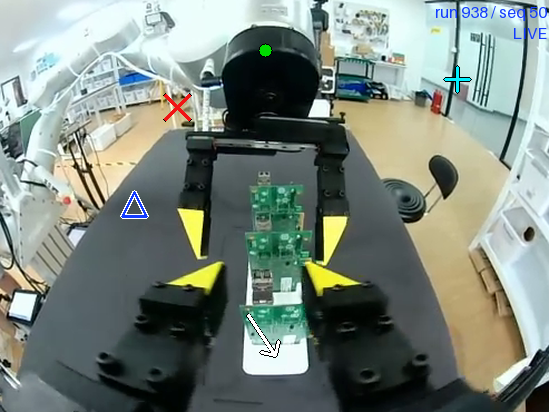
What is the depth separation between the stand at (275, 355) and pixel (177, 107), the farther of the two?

118.8 inches

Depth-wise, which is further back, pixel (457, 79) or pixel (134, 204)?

pixel (457, 79)

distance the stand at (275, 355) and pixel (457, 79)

187.6 inches

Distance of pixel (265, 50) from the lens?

4.5 inches

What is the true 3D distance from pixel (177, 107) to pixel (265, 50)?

149.6 inches

